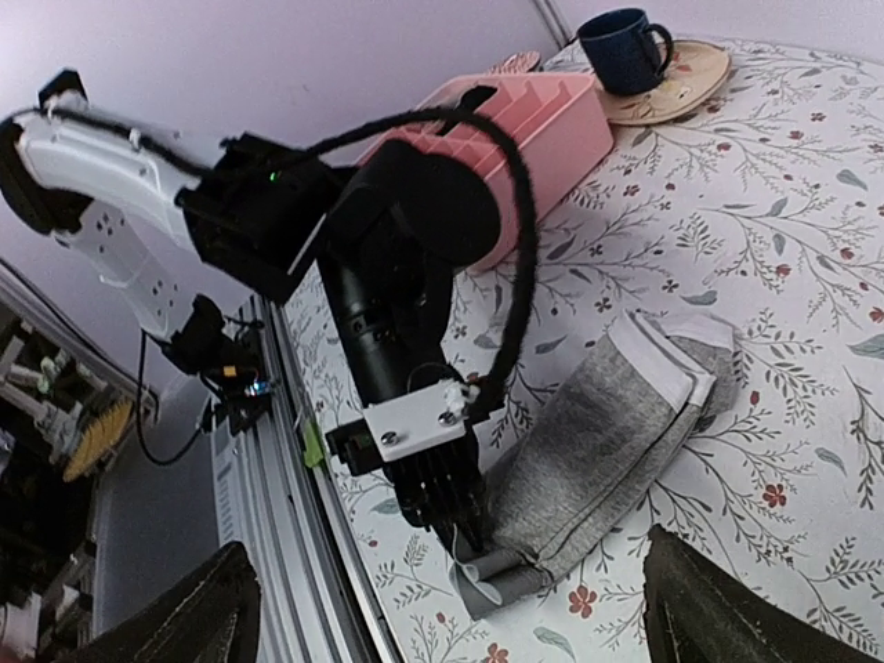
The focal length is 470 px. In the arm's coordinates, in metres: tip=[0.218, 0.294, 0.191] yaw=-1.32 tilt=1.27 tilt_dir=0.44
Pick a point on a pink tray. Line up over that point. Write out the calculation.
Pink tray: at (554, 120)
Spot straight below the gripper: (628, 626)
Offset right in the picture ≈ 0.065 m (as if seen from straight overhead; perspective puts the point's pixel left of the landing spot)
Offset up in the picture ≈ 0.387 m
Picture right, in the arm's axes = (cos(yaw), sin(yaw)) = (cos(-1.32), sin(-1.32)) = (0.248, -0.969)
Picture up, in the arm's axes = (-sin(yaw), cos(yaw)) = (0.969, 0.248)
Move = offset right × picture right + offset up × picture up = 0.065 × (0.248, -0.969) + 0.387 × (0.969, 0.248) = (0.391, 0.033) m
New position = tip + move = (0.218, 0.294) + (0.391, 0.033) = (0.609, 0.327) m
Length of the move = √(0.391² + 0.033²) = 0.392 m
Lined up before moving (within 0.02 m)? 0.392 ≥ 0.02, so no
